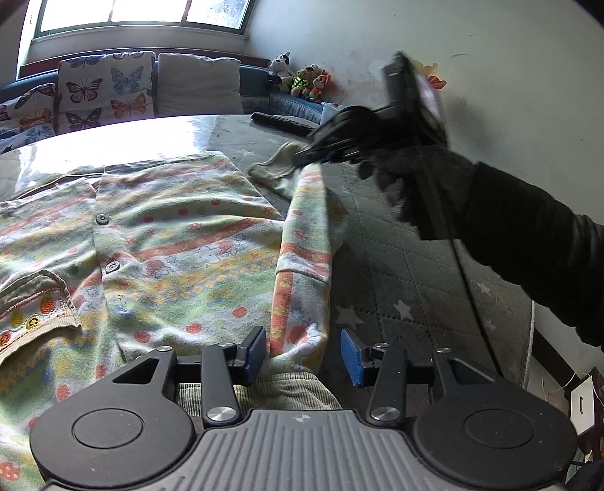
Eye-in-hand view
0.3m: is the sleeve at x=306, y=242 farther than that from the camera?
no
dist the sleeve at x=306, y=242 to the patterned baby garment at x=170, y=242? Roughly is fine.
about 0.11m
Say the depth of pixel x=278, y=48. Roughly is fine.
about 1.86m
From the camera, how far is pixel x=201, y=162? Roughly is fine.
about 0.31m
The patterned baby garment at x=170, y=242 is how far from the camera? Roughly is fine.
about 0.21m
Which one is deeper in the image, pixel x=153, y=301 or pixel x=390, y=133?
pixel x=390, y=133
